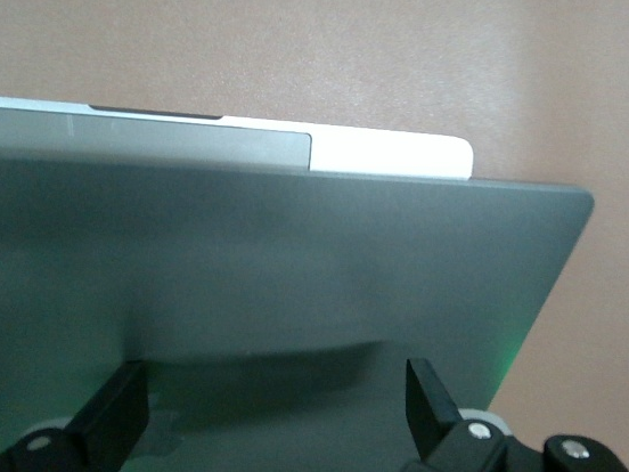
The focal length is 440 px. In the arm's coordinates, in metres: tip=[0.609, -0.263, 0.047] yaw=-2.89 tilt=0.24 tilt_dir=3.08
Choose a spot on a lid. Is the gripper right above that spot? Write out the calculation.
Lid: at (279, 268)
Spot straight below the gripper: (274, 355)
Error right in the picture ≈ 0.002 m
Error up in the picture ≈ 0.038 m
Picture right, in the arm's axes = (cos(yaw), sin(yaw)) = (cos(-2.89), sin(-2.89)) = (-0.969, -0.249)
Picture up, in the arm's axes = (-sin(yaw), cos(yaw)) = (0.249, -0.969)
Move = error right * picture right + error up * picture up = 0.002 * (-0.969, -0.249) + 0.038 * (0.249, -0.969) = (0.008, -0.037) m
Goal = tip + move = (0.609, -0.263) + (0.008, -0.037) = (0.617, -0.300) m
Length of the move = sqrt(0.008^2 + (-0.037)^2) = 0.038 m
Lined up (within 0.02 m)? 0.038 >= 0.02, so no
